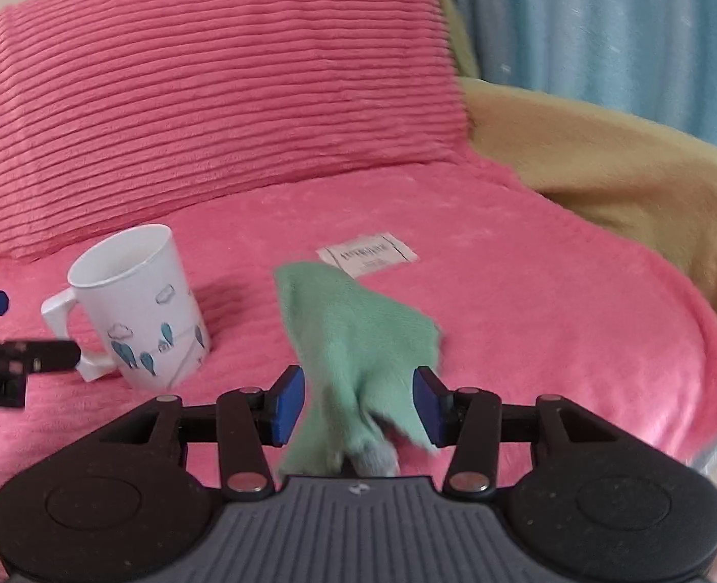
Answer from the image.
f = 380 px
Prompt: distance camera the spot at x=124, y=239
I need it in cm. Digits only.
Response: 23.9

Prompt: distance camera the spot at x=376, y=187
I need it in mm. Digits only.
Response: 510

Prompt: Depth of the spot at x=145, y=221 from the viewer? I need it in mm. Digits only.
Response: 481

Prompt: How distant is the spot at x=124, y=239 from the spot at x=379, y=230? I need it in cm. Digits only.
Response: 26.0

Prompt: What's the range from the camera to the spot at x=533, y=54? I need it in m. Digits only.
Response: 0.545

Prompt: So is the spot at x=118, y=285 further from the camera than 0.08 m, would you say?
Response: Yes.

